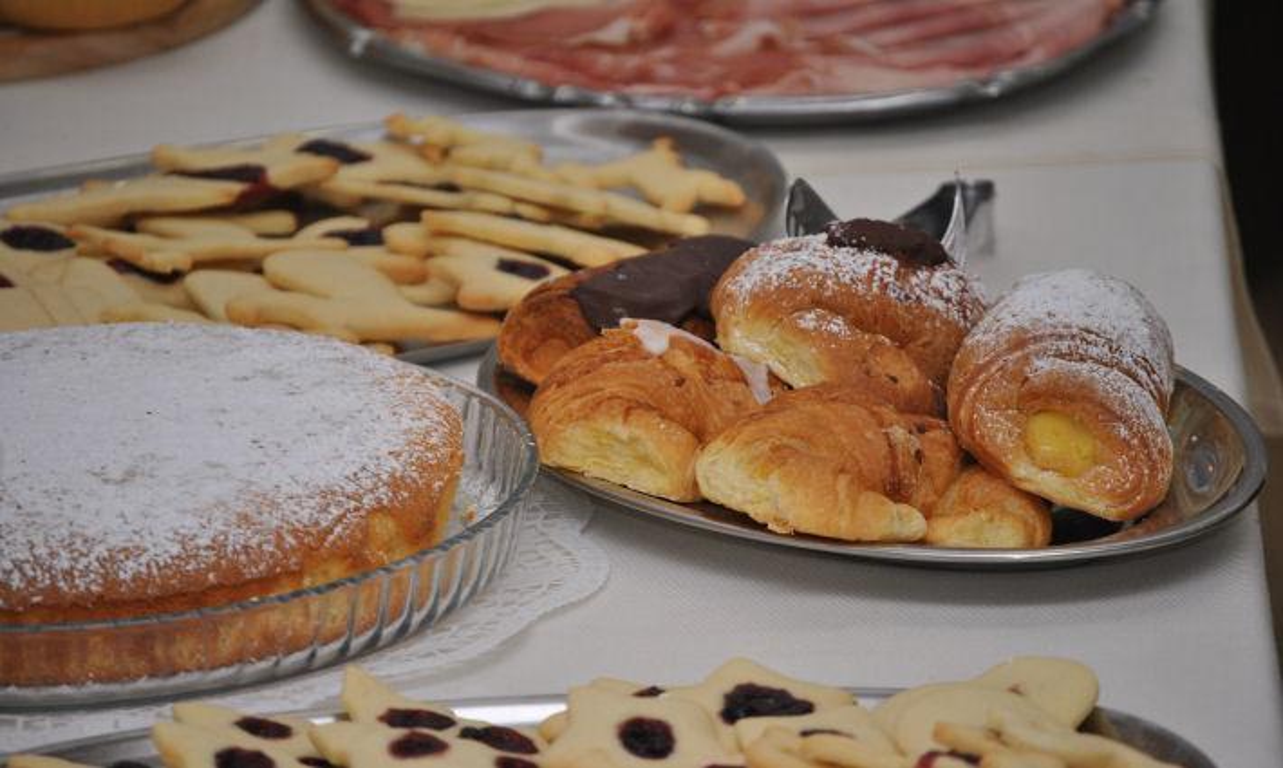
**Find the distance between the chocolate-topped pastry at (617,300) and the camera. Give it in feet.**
roughly 4.2 feet

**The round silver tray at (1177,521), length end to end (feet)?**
roughly 1.0 feet

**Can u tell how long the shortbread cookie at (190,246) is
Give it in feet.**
roughly 0.5 feet

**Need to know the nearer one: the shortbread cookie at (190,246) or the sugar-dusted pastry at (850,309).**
the sugar-dusted pastry

